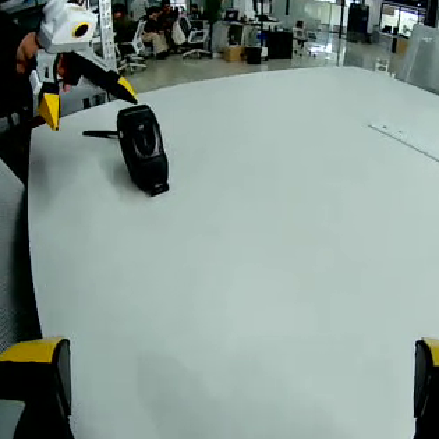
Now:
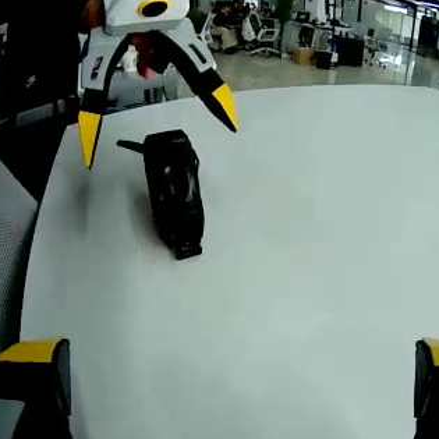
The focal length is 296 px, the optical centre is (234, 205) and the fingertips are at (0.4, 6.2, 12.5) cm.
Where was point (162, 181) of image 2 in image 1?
[137, 136]
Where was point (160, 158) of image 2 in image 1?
[134, 121]
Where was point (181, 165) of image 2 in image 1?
[150, 124]
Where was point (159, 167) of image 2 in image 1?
[134, 126]
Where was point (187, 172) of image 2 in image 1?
[154, 129]
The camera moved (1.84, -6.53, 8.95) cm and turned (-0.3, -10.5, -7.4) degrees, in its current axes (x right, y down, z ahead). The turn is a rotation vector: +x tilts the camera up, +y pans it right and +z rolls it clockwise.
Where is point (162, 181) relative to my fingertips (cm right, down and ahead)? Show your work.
Match in image 1: (137, 136)
Lens distortion: too large to triangulate
Depth ≈ 24.1 cm
Right of the camera = (x − centre x) × depth ÷ focal length = (162 − 234) × 24.1 ÷ 296 = -5.9 cm
Down from the camera = (y − centre y) × depth ÷ focal length = (181 − 205) × 24.1 ÷ 296 = -2.0 cm
From the fingertips = (right, down, depth) − fingertips = (-5.9, -2.0, 24.1) − (0.4, 6.2, 12.5) = (-6.3, -8.2, 11.6) cm
Between the fingers? no
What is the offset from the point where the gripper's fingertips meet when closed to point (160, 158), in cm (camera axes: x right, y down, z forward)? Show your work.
Match in image 1: (134, 121)
Lens distortion: too large to triangulate
Depth ≈ 24.1 cm
Right of the camera ≈ -6.1 cm
Down from the camera ≈ -4.0 cm
From the fingertips = (right, down, depth) − fingertips = (-6.1, -4.0, 24.1) − (0.4, 6.2, 12.5) = (-6.5, -10.2, 11.6) cm
Between the fingers? no
